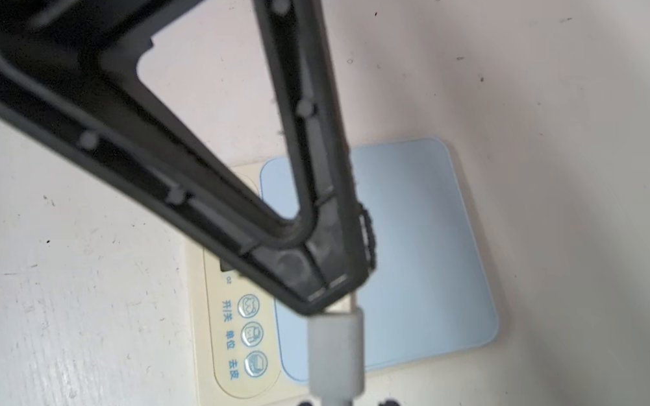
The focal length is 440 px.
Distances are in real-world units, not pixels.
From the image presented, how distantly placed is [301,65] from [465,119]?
293 mm

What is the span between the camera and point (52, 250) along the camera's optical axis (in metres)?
0.28

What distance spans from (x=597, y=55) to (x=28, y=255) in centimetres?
45.7

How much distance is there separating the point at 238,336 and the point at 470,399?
143mm

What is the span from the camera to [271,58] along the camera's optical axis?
67mm

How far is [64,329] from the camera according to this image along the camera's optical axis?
267 mm

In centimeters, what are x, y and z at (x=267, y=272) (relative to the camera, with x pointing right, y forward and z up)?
(-1.0, 7.9, -1.1)

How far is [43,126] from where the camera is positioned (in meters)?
0.07

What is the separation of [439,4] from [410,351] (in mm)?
281

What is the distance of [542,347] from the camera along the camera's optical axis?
279 millimetres

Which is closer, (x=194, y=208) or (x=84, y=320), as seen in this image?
(x=194, y=208)

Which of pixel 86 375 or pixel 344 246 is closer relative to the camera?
pixel 344 246

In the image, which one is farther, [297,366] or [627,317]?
[627,317]

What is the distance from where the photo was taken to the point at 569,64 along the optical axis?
14.24 inches

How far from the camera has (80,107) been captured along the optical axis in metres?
0.07

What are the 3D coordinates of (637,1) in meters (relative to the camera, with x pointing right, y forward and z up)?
(0.301, 0.395, 0.181)

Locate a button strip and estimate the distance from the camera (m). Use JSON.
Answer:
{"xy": [241, 334], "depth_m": 0.267}

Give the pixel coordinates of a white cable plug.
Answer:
[336, 356]

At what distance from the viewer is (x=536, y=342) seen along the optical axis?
280mm
